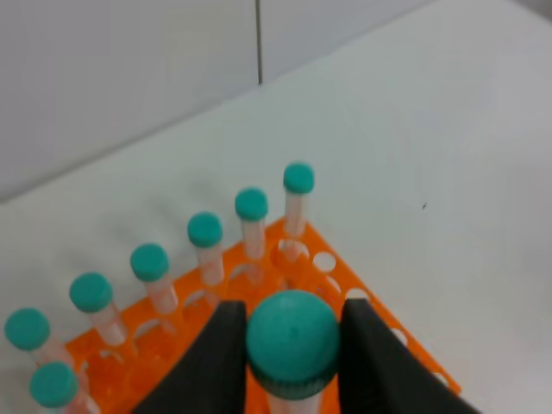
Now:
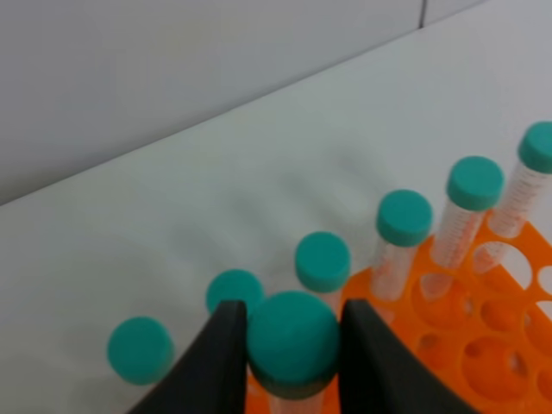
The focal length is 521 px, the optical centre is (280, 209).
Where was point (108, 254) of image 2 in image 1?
[13, 275]
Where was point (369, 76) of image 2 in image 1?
[221, 121]
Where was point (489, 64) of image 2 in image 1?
[311, 107]
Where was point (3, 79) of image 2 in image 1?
out of view
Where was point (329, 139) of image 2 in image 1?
[189, 172]
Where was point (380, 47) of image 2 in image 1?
[230, 97]
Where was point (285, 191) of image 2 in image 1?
[154, 216]
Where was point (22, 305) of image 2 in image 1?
out of view
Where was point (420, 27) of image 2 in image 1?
[260, 82]
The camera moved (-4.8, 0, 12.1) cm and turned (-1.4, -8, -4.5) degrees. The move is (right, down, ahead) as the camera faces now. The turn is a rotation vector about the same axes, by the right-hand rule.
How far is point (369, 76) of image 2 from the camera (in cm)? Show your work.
Match in image 1: (221, 121)
Lens distortion: small
Without the rotation = (221, 121) rotated by (1.4, 8, 4.5) degrees = (301, 107)
Shift in x = 301 - 369 = -68 px
Pixels from centre = 301 - 280 = 21 px
Depth = (focal length × move right - pixels from centre × move ahead) / shift = (521 × (-4.8) - 21 × 12.1) / (-68) = (-2500.8 - 254.1) / (-68) = -2754.9 / (-68) = 40.5 cm
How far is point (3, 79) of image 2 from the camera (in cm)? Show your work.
Match in image 1: out of view, so can't triangulate
Depth by eye ≈ 28.9 cm
